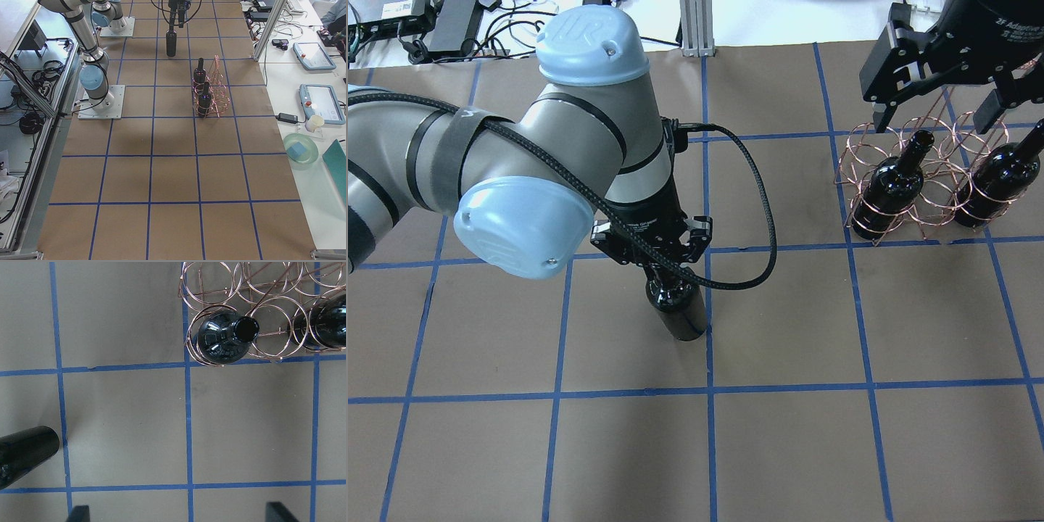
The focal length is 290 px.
**How far in front of the tool tip does the held bottle at column 13, row 456 sit along the tool axis, ignoring sideways offset (cm)?**
25.3

**teleop check: sideways distance from claw to the held bottle at column 13, row 456 (cm)?**
left: 21.6

